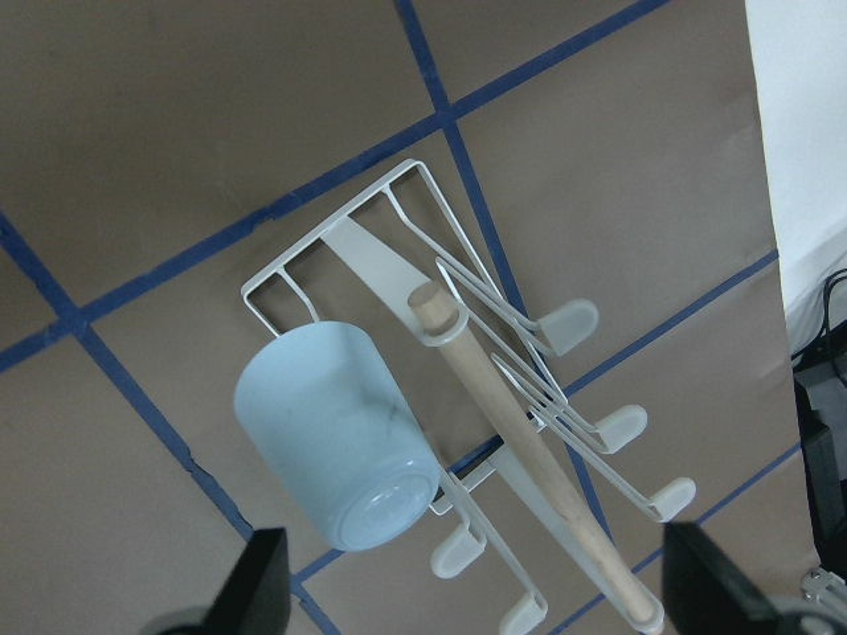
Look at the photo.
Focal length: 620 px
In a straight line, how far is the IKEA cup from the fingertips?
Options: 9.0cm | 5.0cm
9.0cm

